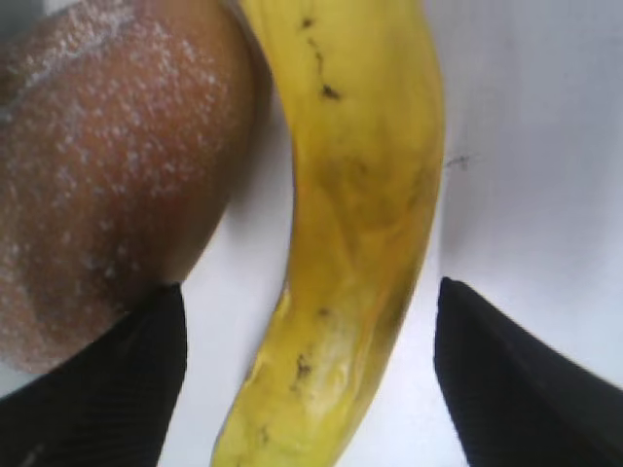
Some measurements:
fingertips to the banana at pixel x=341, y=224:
28 millimeters
